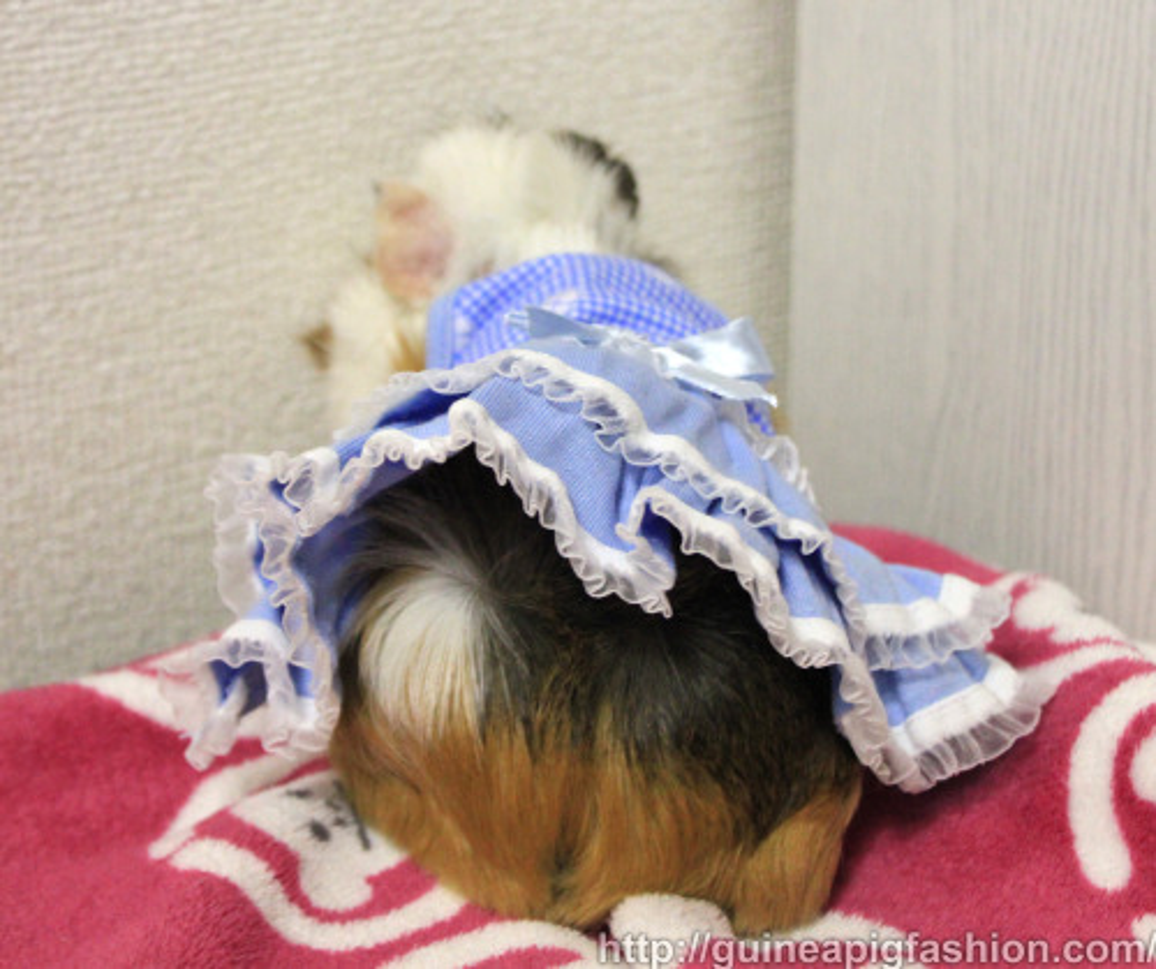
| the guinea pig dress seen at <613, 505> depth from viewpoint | 0.386m. |
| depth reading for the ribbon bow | 0.439m. |
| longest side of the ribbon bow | 0.066m. |
